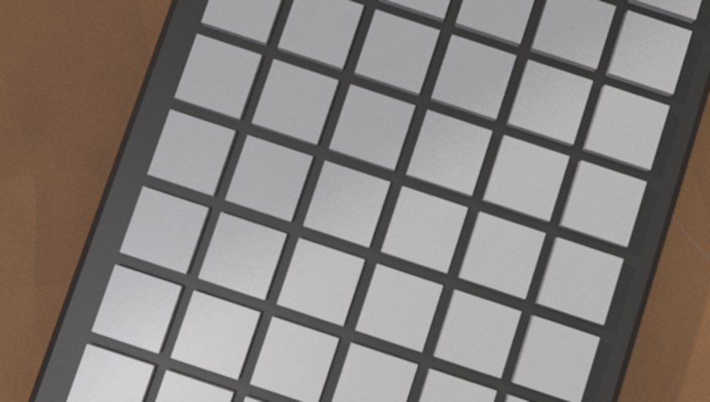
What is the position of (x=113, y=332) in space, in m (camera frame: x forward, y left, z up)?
(0.229, 0.055, -0.030)

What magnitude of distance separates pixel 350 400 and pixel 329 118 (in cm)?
6.6

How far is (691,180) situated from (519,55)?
55 mm

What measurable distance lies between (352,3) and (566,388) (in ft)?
0.335

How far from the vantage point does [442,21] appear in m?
0.241

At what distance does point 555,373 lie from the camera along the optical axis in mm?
231

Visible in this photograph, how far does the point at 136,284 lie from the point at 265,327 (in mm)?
31

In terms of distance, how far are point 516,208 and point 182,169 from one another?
0.078 meters

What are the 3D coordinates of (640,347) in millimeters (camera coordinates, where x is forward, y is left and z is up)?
(249, -71, -36)

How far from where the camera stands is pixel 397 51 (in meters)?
0.237

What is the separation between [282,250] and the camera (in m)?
0.235

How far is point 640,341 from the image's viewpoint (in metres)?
0.249

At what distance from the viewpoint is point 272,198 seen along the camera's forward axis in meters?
0.233

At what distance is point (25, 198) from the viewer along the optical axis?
24.9cm

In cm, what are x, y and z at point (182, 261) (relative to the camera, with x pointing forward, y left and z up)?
(23.1, 4.0, -1.4)

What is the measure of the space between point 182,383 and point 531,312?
8.2 centimetres

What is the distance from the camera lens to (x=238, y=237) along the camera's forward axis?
0.762 ft

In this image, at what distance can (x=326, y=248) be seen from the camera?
0.232 meters
